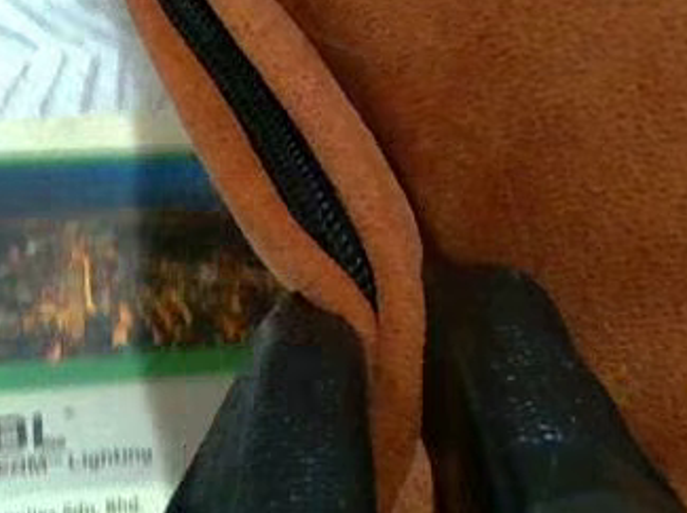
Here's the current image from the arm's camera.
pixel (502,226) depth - 9.3 centimeters
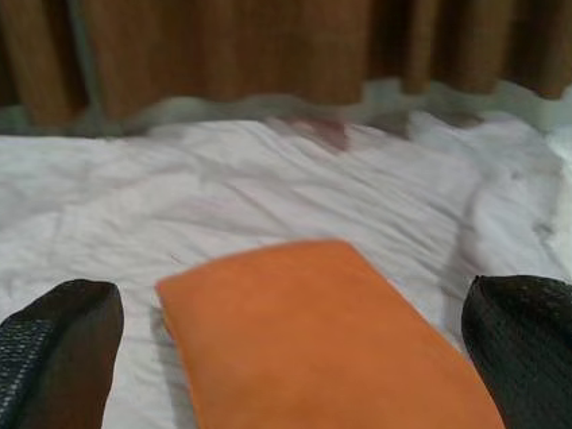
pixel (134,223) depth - 78.4 centimeters
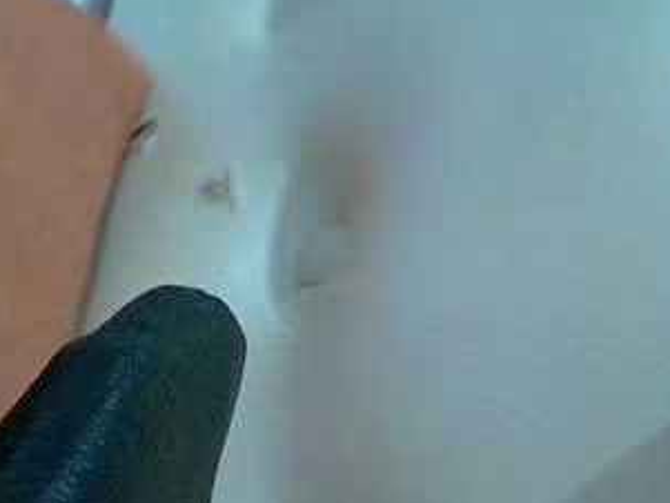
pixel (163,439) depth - 8.0 centimeters
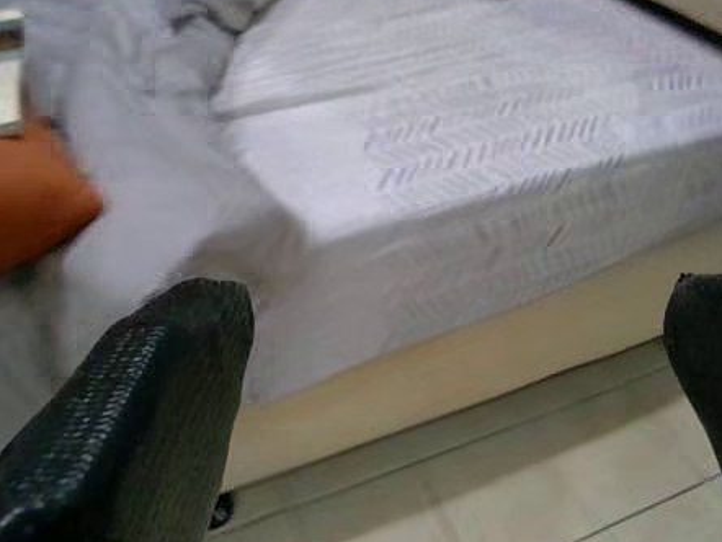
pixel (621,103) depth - 82.2 centimeters
